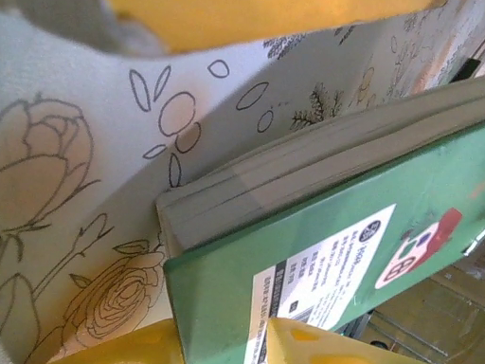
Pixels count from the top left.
Pointing the TCP at the green book at [314, 245] means moving it in the image up.
Measured left/right from the fingertips, the green book at [314, 245] sits 1.8 cm to the right.
